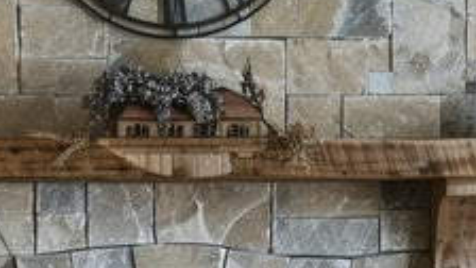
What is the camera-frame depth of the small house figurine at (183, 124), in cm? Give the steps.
Opposite edges: (115, 120), (260, 118)
Real span across the line of sight ≈ 31.7 cm
Apparent span = √((260 - 115)² + (120 - 118)²) = 145 px
Focal length ≈ 1270 px
Depth = focal length · real span / apparent span = 1270 · 31.7 / 145 = 277.6 cm
